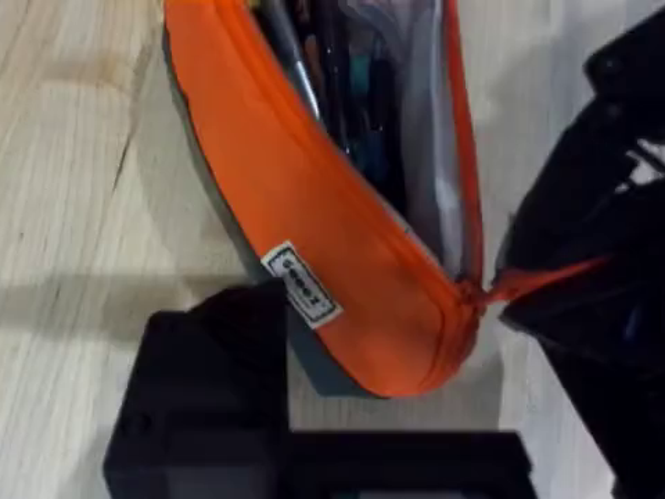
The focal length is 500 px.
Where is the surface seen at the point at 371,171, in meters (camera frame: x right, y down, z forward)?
(0.018, -0.035, 0.231)

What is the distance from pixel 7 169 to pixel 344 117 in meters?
0.159

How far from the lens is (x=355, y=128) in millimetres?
237

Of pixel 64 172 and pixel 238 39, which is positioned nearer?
pixel 238 39

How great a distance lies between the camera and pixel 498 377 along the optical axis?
274 millimetres

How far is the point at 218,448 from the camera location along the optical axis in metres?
0.087

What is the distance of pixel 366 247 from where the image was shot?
0.172 meters

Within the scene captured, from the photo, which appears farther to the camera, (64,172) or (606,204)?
(64,172)

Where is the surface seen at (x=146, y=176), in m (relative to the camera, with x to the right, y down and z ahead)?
(-0.092, -0.036, 0.242)

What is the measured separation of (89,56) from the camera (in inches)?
9.66

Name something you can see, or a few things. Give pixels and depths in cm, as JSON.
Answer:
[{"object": "small white label", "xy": [301, 282], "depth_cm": 20.6}]

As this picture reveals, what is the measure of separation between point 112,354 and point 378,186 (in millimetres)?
142

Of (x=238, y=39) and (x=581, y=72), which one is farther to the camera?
(x=581, y=72)

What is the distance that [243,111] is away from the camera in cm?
16.9

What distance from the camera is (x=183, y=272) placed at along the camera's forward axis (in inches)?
9.36

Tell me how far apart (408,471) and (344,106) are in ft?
0.605

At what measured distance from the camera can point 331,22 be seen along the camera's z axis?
0.785ft

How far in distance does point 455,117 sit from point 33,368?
0.203 m
